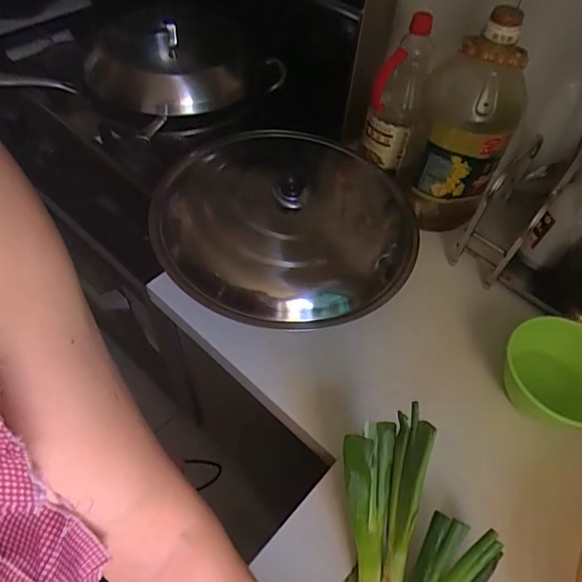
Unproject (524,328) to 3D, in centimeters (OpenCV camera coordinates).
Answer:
(33.1, 5.3, 65.6)

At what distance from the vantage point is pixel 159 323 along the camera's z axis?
36.39 inches

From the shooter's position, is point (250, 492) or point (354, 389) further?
point (250, 492)

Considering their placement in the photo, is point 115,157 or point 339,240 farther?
point 115,157

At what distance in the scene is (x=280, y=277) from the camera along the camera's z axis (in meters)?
0.62

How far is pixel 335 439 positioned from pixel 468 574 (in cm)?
20.9

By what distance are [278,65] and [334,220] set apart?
0.34m

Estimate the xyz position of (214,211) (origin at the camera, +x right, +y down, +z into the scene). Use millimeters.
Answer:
(-120, -123, 721)

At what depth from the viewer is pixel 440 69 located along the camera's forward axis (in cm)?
66.1

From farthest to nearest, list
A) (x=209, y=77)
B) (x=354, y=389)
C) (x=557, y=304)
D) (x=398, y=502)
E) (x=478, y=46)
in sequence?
(x=209, y=77) → (x=557, y=304) → (x=354, y=389) → (x=478, y=46) → (x=398, y=502)

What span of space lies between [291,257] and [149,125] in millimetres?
348

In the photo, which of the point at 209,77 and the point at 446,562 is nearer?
the point at 446,562

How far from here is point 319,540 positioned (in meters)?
0.55

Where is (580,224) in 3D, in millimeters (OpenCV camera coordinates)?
(408, -94, 654)

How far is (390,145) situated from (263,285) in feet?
1.28

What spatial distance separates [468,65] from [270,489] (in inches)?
31.21

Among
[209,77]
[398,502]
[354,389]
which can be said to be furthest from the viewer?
[209,77]

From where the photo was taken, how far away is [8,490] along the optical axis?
0.602ft

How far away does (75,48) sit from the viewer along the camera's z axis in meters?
1.05

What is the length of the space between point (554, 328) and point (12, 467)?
0.67m

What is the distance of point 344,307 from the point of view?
25.70 inches

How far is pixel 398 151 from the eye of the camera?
83.1cm

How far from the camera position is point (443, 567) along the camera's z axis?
487mm
